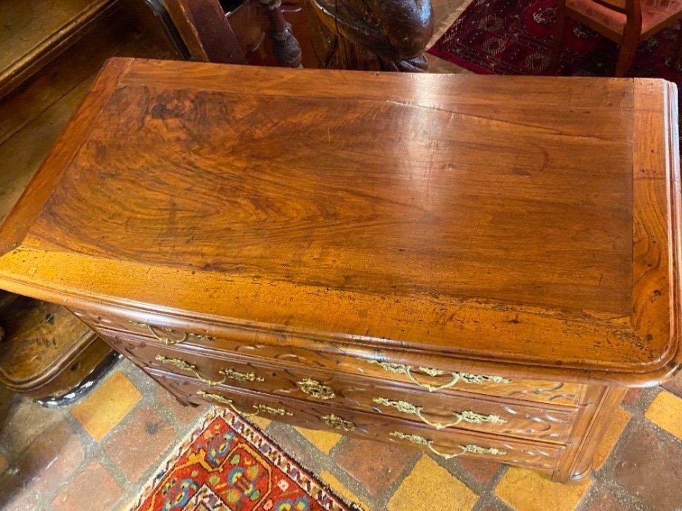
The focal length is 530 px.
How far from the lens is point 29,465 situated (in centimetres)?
167

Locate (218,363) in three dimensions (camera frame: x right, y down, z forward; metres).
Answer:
(-0.26, 0.23, 1.14)

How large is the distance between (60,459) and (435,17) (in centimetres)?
247

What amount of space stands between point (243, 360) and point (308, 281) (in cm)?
33

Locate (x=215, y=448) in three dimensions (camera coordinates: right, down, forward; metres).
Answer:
(-0.37, 0.58, 1.58)

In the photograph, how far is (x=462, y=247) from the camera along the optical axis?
0.83m

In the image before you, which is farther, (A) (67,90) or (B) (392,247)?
(A) (67,90)

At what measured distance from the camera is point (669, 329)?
2.29ft

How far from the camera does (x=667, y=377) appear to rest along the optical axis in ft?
2.22

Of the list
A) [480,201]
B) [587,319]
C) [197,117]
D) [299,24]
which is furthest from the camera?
[299,24]

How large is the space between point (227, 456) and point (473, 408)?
0.88 metres

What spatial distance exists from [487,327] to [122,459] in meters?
1.35

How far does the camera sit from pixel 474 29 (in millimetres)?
2550

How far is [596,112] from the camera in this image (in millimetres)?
934

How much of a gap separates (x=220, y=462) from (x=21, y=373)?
0.64m

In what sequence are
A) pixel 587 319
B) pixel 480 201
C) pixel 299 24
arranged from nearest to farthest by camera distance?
pixel 587 319
pixel 480 201
pixel 299 24

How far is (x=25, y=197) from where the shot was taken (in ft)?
3.53

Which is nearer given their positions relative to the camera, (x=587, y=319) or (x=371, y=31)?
(x=587, y=319)

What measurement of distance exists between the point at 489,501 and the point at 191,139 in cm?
118

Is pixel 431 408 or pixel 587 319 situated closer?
pixel 587 319

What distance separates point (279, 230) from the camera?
36.0 inches

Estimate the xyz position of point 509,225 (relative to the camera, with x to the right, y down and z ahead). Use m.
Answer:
(0.27, -0.05, 0.84)

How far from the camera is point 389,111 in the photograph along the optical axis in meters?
1.02
